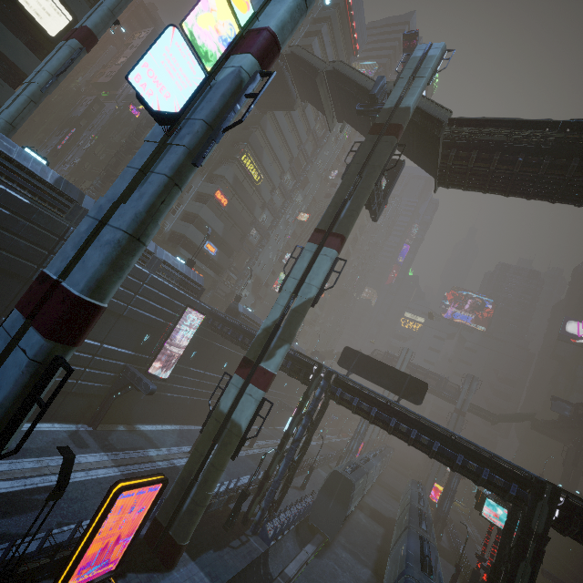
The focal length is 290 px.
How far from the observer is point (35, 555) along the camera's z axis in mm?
11062

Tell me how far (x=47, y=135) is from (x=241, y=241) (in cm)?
3789

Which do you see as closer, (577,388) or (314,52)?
(314,52)

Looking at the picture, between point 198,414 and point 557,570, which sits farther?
point 557,570

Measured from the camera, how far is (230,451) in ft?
48.9

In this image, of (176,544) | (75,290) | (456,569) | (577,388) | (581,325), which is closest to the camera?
(75,290)

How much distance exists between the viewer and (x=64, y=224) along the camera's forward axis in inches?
651

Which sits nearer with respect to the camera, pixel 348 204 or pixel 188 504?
pixel 188 504

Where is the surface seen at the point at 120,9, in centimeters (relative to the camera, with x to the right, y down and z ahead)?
(-1035, -1708, 1766)

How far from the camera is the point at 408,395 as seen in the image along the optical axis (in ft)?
80.1

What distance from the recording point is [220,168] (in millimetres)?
37281

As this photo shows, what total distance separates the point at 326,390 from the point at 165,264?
16.1 metres

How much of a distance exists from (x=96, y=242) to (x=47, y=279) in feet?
5.04

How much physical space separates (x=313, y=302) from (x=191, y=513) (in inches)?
480

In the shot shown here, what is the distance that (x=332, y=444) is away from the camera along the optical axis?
61875mm

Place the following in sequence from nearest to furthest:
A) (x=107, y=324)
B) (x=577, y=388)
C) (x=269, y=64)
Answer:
(x=269, y=64) → (x=107, y=324) → (x=577, y=388)

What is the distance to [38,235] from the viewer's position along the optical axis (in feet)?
51.8

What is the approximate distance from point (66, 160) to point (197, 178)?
2080 centimetres

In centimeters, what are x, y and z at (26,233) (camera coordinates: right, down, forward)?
(-1394, -305, 1536)

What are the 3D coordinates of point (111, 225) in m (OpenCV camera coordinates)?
(-4.47, -1.64, 7.24)

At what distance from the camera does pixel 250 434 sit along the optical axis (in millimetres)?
39906

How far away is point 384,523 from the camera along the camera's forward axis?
124 feet

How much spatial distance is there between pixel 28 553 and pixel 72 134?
163 ft
